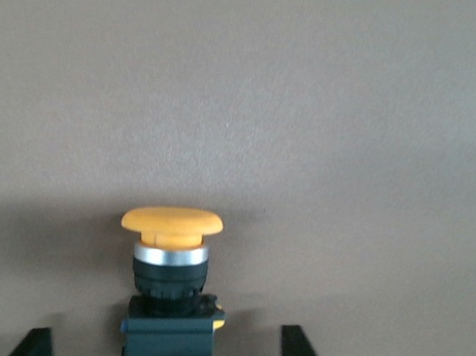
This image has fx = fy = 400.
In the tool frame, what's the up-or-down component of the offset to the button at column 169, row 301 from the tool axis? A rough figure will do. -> Nudge it 2cm up.
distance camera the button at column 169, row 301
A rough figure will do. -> 15cm from the camera.
